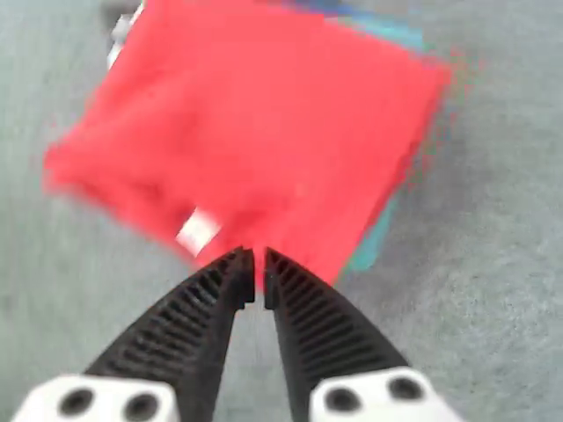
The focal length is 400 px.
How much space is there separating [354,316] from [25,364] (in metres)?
0.29

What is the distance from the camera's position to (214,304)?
0.340ft

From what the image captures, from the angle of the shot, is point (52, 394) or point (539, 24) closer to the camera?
point (52, 394)

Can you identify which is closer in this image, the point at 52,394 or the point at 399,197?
the point at 52,394

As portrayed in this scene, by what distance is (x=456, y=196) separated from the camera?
12.07 inches

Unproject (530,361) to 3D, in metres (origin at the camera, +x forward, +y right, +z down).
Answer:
(0.310, 0.198, 0.122)

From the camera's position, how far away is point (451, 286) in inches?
12.09

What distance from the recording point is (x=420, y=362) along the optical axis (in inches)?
12.06

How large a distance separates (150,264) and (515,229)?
277 millimetres

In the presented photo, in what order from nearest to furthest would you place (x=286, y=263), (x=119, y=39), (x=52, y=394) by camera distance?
(x=52, y=394) → (x=286, y=263) → (x=119, y=39)

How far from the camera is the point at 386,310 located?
0.30 metres

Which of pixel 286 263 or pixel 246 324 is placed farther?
pixel 246 324

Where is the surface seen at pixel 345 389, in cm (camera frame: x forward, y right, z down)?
(7.6, 1.3, 3.5)

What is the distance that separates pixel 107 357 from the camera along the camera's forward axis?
0.280 feet

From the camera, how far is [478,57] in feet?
1.00

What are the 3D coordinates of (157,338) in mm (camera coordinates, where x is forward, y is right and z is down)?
(92, -27, 30)

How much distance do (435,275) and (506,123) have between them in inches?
5.07

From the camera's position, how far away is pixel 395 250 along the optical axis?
1.000ft

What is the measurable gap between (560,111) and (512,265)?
0.412ft

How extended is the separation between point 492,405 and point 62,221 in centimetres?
35.2

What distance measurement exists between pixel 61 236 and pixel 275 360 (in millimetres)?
180

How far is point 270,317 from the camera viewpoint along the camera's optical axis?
0.966 feet

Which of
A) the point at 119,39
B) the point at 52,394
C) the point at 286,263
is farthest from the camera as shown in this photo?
the point at 119,39
